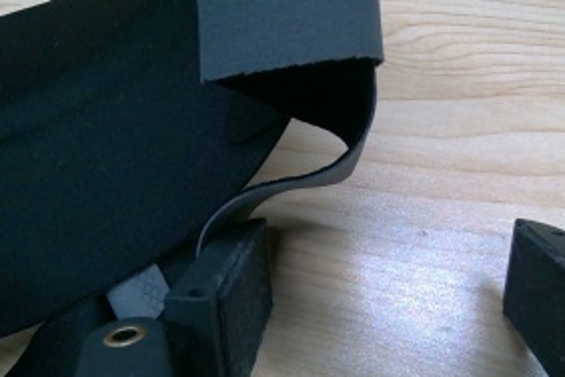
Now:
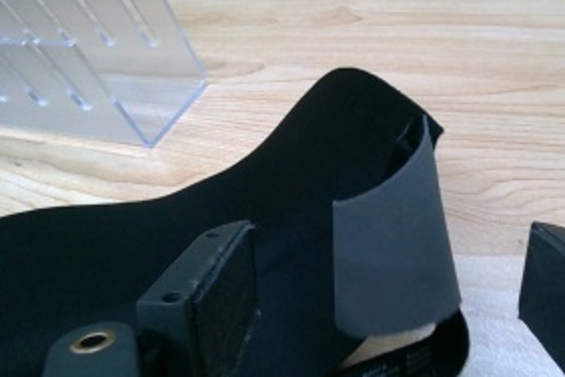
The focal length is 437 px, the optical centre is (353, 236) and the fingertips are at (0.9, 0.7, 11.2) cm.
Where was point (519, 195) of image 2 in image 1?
[431, 40]
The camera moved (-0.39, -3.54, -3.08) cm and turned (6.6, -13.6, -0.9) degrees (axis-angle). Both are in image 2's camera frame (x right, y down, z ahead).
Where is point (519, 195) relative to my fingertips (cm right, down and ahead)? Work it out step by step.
In image 1: (431, 40)
Lens distortion: small
Corrected for the turn = (431, 40) rotated by (-6.6, 13.6, 0.9) degrees = (542, 88)
Disparity in y = 88 - 195 = -107 px
Pixels from centre = 88 - 236 = -148 px
Depth = (focal length * move down - pixels from centre * move ahead) / disparity = (437 * (-3.54) - (-148) * (-3.08)) / (-107) = (-1546.98 - 455.84) / (-107) = -2002.82 / (-107) = 18.7 cm
Right of the camera = (x - centre x) * depth / focal length = (519 - 353) * 18.7 / 437 = 7.1 cm
Down from the camera = (y - centre y) * depth / focal length = (195 - 236) * 18.7 / 437 = -1.8 cm
From the fingertips = (right, down, depth) - fingertips = (7.1, -1.8, 18.7) - (0.9, 0.7, 11.2) = (6.2, -2.5, 7.5) cm
Would the fingertips close on that exact spot? no
